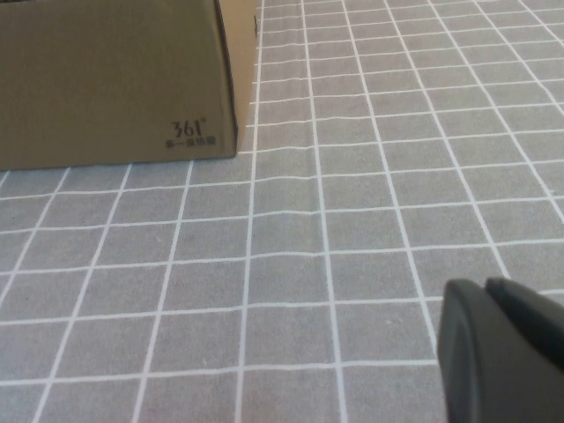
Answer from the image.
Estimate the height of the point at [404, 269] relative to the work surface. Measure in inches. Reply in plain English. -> The point at [404, 269] is 0.0 in above the work surface.
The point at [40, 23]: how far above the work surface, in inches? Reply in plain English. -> Relative to the work surface, the height of the point at [40, 23] is 4.4 in.
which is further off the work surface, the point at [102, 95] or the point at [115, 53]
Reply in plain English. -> The one that's higher is the point at [115, 53].
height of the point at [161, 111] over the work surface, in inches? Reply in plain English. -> Measured up from the work surface, the point at [161, 111] is at 1.8 in.
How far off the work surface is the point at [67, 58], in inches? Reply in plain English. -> Relative to the work surface, the height of the point at [67, 58] is 3.4 in.
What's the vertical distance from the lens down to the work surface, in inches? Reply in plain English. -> The camera is 8.9 in above the work surface.
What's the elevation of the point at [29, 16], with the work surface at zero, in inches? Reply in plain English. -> The point at [29, 16] is 4.6 in above the work surface.
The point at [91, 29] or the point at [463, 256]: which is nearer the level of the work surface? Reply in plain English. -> The one that's lower is the point at [463, 256].
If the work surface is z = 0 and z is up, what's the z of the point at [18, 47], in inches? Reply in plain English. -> Measured up from the work surface, the point at [18, 47] is at 3.8 in.
